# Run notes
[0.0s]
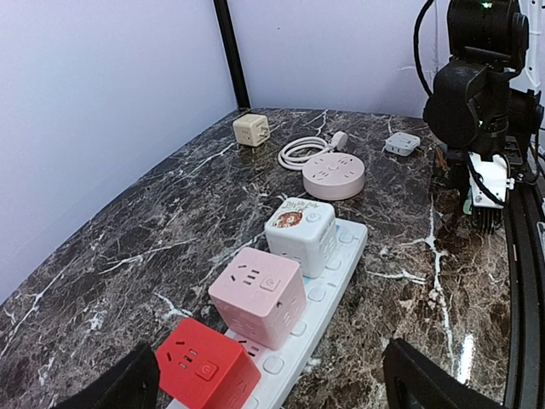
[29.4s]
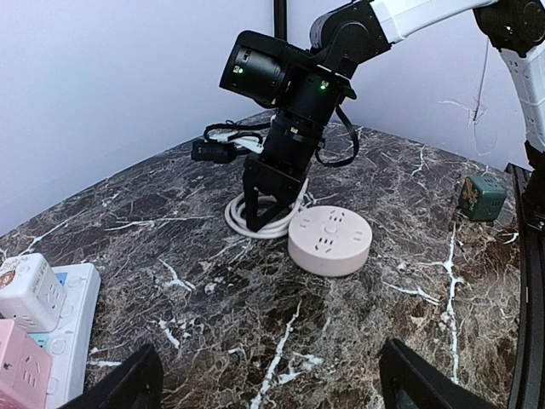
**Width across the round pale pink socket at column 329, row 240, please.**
9.2 cm

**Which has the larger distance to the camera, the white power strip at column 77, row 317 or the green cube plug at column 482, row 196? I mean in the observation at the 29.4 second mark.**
The green cube plug

